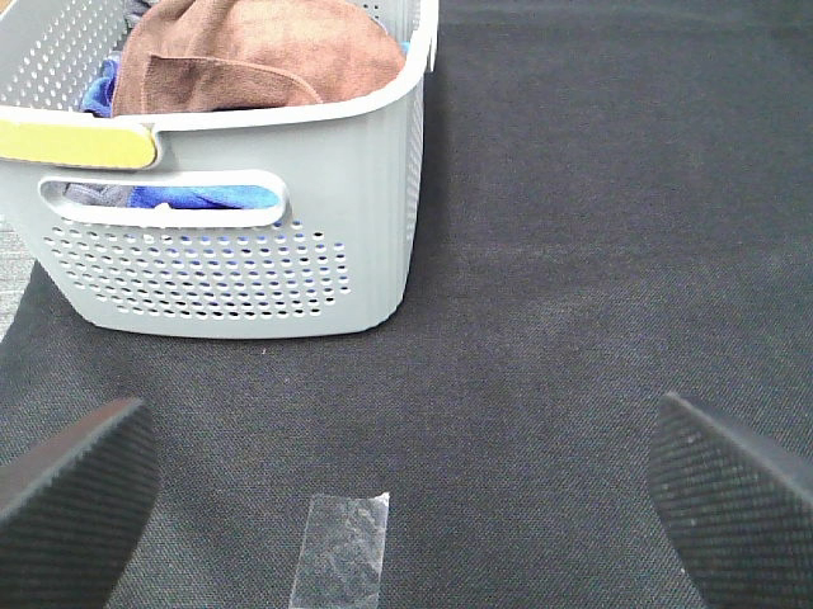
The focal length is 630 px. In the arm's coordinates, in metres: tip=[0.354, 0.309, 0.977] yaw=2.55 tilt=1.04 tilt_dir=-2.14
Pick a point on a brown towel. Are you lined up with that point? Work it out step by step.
Brown towel: at (248, 51)
Going straight down, the gripper lands: below the image
Gap right in the image ≈ -0.116 m
Gap up in the image ≈ 0.366 m
Image right, in the arm's axes = (cos(yaw), sin(yaw)) = (cos(2.55), sin(2.55)) = (-0.830, 0.558)
Image up, in the arm's axes = (-sin(yaw), cos(yaw)) = (-0.558, -0.830)
Move = gap right × image right + gap up × image up = -0.116 × (-0.830, 0.558) + 0.366 × (-0.558, -0.830) = (-0.108, -0.369) m
New position = tip + move = (0.354, 0.309) + (-0.108, -0.369) = (0.246, -0.060) m
Distance to move = √((-0.108)² + (-0.369)²) = 0.384 m
Lined up (within 0.02 m)? 0.384 ≥ 0.02, so no
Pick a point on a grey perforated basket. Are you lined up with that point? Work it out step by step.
Grey perforated basket: at (254, 274)
Going straight down, the gripper lands: below the image
Gap right in the image ≈ -0.088 m
Gap up in the image ≈ 0.174 m
Image right, in the arm's axes = (cos(yaw), sin(yaw)) = (cos(2.55), sin(2.55)) = (-0.830, 0.558)
Image up, in the arm's axes = (-sin(yaw), cos(yaw)) = (-0.558, -0.830)
Move = gap right × image right + gap up × image up = -0.088 × (-0.830, 0.558) + 0.174 × (-0.558, -0.830) = (-0.024, -0.194) m
New position = tip + move = (0.354, 0.309) + (-0.024, -0.194) = (0.330, 0.115) m
Distance to move = √((-0.024)² + (-0.194)²) = 0.195 m
Lined up (within 0.02 m)? 0.195 ≥ 0.02, so no
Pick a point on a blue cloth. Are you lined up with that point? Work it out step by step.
Blue cloth: at (210, 196)
Going straight down, the gripper lands: below the image
Gap right in the image ≈ -0.121 m
Gap up in the image ≈ 0.227 m
Image right, in the arm's axes = (cos(yaw), sin(yaw)) = (cos(2.55), sin(2.55)) = (-0.830, 0.558)
Image up, in the arm's axes = (-sin(yaw), cos(yaw)) = (-0.558, -0.830)
Move = gap right × image right + gap up × image up = -0.121 × (-0.830, 0.558) + 0.227 × (-0.558, -0.830) = (-0.026, -0.256) m
New position = tip + move = (0.354, 0.309) + (-0.026, -0.256) = (0.328, 0.053) m
Distance to move = √((-0.026)² + (-0.256)²) = 0.257 m
Lined up (within 0.02 m)? 0.257 ≥ 0.02, so no
